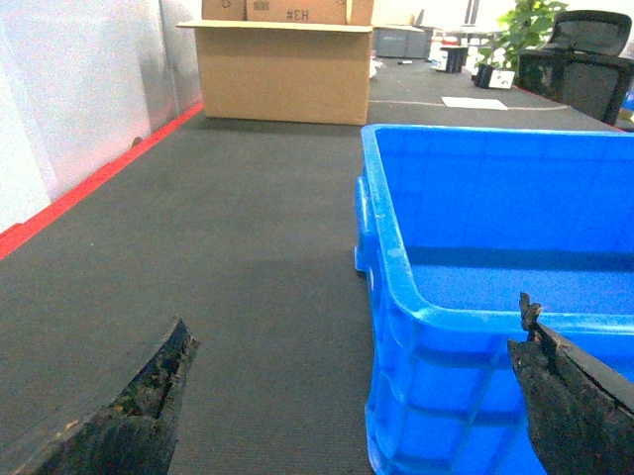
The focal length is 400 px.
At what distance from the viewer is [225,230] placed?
1.961 feet

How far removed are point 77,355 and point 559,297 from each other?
0.519m

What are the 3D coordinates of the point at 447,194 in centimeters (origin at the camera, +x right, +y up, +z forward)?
(15.1, 6.5, 50.1)

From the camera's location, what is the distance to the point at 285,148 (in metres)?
0.940

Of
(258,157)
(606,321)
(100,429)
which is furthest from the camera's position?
(258,157)

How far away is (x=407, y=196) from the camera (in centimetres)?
50.4

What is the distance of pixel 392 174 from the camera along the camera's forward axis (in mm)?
487

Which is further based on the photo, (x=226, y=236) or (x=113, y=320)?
(x=226, y=236)

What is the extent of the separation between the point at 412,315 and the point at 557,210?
16.34 inches

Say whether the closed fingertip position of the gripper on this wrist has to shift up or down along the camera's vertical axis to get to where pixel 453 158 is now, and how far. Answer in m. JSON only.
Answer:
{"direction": "up", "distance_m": 0.128}

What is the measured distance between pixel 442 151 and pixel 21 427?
481mm

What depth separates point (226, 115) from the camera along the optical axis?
1.151 m

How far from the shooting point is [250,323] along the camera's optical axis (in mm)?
421

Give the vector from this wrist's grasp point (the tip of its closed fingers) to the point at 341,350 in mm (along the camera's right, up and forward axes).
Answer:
(5, -80, 291)

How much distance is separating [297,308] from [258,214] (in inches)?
9.86

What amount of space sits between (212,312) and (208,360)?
0.071 m

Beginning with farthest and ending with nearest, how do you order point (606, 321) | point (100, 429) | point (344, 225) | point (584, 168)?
point (344, 225) > point (584, 168) > point (606, 321) > point (100, 429)

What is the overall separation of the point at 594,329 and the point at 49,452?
20.9 centimetres

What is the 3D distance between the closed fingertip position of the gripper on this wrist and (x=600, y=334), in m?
0.147

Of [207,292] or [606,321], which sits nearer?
[606,321]

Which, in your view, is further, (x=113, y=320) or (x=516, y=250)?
(x=516, y=250)

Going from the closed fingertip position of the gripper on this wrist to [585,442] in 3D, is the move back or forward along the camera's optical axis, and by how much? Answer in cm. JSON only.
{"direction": "back", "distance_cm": 2.0}

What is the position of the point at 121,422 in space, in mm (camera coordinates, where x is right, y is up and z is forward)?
(-38, -33, 73)

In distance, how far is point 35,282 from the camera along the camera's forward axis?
0.476 meters

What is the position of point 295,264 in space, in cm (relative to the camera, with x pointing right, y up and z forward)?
(-4.0, -2.4, 52.1)

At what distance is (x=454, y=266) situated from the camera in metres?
0.507

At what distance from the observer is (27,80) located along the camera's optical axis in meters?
0.643
